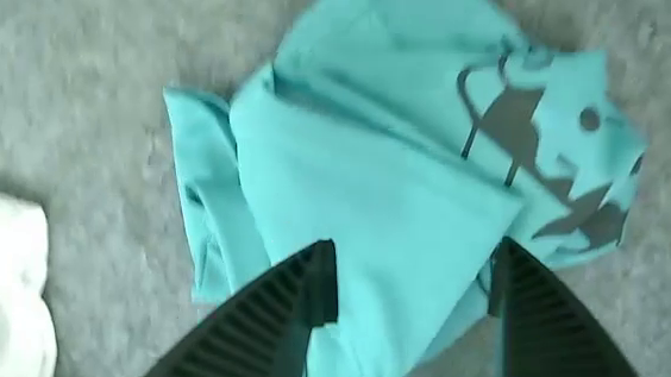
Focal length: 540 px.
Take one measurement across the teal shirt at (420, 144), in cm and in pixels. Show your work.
Real size ≈ 19.8 cm
Edge pixels: (192, 296), (560, 52)
Size in pixels = √((560 − 192)² + (296 − 52)²) = 442 px
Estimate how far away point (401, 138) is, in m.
0.214
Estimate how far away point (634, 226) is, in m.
0.246
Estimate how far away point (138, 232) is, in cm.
26.2
